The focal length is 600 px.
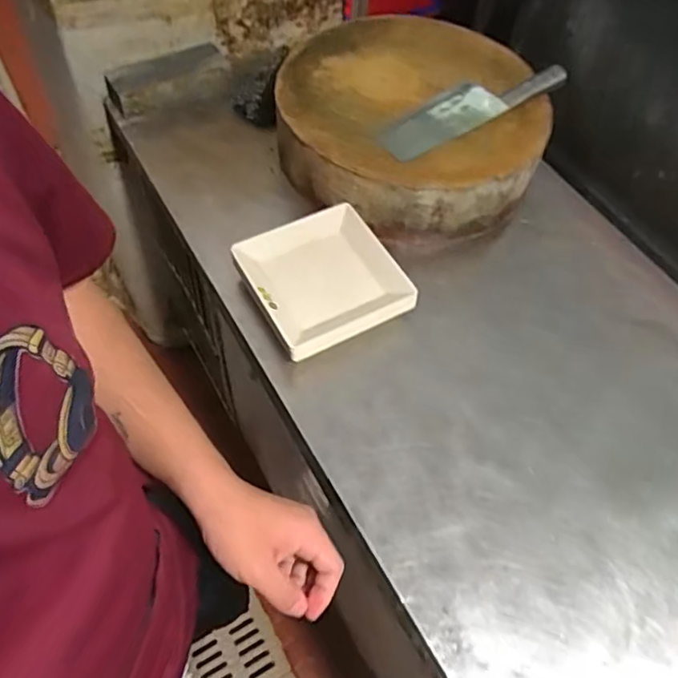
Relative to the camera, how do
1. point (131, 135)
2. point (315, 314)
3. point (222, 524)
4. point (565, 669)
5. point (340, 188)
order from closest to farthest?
1. point (222, 524)
2. point (565, 669)
3. point (315, 314)
4. point (340, 188)
5. point (131, 135)

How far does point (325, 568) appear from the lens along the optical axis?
0.503 m

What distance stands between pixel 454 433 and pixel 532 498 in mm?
117

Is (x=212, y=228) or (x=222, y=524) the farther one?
(x=212, y=228)

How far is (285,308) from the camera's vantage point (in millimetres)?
794

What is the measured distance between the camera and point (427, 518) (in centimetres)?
68.3

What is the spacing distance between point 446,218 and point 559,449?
0.361 meters

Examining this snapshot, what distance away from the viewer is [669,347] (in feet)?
2.798

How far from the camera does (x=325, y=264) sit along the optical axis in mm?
838

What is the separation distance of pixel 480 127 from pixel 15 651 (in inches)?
33.12

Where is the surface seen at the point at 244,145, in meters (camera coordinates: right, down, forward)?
(-0.159, -0.327, 1.019)

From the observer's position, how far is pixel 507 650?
61.9 cm

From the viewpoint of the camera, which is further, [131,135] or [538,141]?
[131,135]

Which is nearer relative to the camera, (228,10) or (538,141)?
(538,141)

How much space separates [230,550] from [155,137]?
31.22 inches

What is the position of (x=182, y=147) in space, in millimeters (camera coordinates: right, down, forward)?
(-265, -324, 1021)

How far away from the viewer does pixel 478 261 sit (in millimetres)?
920

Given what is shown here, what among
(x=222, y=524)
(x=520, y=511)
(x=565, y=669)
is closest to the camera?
(x=222, y=524)

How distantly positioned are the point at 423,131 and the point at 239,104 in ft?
1.182

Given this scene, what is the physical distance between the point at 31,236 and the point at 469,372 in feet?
2.011

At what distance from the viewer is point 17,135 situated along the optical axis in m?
0.321

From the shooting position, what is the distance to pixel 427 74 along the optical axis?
1.013 meters

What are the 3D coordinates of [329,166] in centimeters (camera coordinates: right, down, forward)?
(-1.3, -24.4, 85.2)
